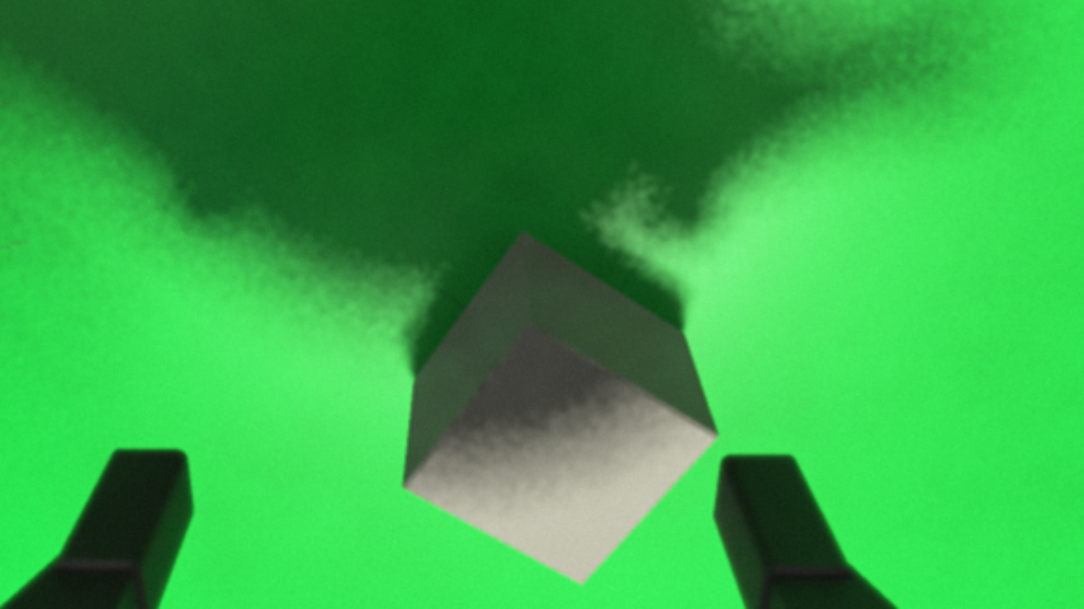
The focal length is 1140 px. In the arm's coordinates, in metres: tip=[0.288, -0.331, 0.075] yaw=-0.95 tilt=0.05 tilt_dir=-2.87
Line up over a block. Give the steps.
Block: pixel (555, 413)
Going straight down, the gripper lands at: (460, 290)
Error right in the image ≈ 0.013 m
Error up in the image ≈ -0.003 m
Image right, in the arm's axes = (cos(yaw), sin(yaw)) = (cos(-0.95), sin(-0.95)) = (0.582, -0.813)
Image up, in the arm's axes = (-sin(yaw), cos(yaw)) = (0.813, 0.582)
Move = error right · image right + error up · image up = 0.013 · (0.582, -0.813) + (-0.003) · (0.813, 0.582) = (0.005, -0.012) m
New position = tip + move = (0.288, -0.331) + (0.005, -0.012) = (0.293, -0.343) m
Distance to move = √(0.005² + (-0.012)²) = 0.013 m
Lined up already (within 0.02 m)? 0.013 < 0.02, so yes
